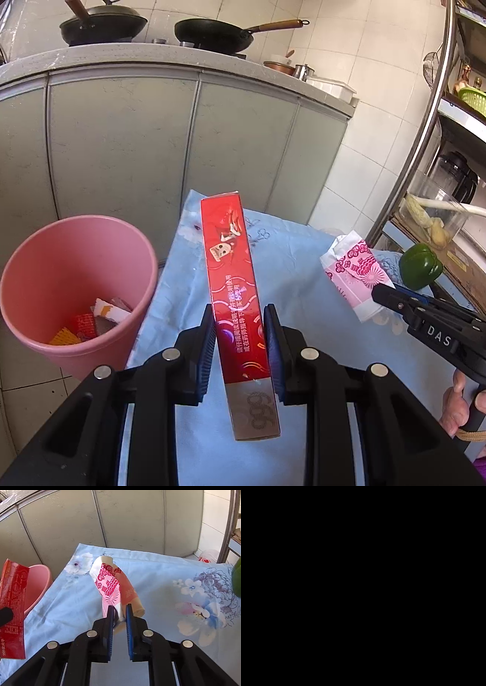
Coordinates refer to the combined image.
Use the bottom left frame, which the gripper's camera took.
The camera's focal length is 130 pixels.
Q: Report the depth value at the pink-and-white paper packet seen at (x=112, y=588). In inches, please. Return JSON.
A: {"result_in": 5.2}
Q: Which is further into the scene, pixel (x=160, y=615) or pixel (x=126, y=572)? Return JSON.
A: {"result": "pixel (x=126, y=572)"}
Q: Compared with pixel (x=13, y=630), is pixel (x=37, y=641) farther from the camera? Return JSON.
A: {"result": true}
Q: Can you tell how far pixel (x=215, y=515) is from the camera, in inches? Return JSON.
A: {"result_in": 24.5}
